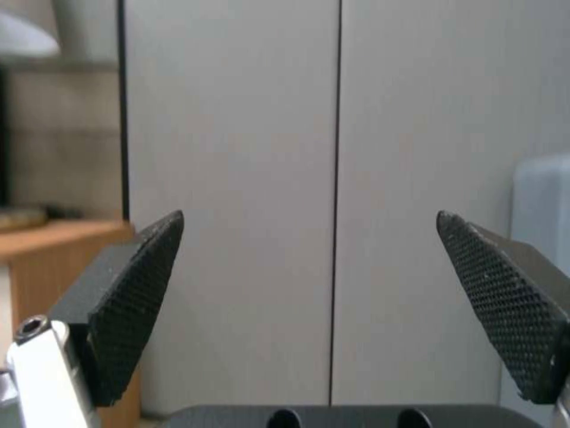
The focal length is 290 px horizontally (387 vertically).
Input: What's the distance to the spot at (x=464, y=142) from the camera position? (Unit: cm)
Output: I'd say 63.6 cm.
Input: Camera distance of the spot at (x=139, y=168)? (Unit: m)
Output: Approximately 0.778 m.
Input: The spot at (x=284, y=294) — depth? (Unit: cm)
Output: Approximately 75.5 cm.
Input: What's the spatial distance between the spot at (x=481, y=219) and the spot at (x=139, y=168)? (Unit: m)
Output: About 0.853 m, straight-line.
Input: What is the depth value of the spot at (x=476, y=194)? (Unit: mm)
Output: 645 mm or so.
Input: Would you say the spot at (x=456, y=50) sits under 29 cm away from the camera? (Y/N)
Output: N
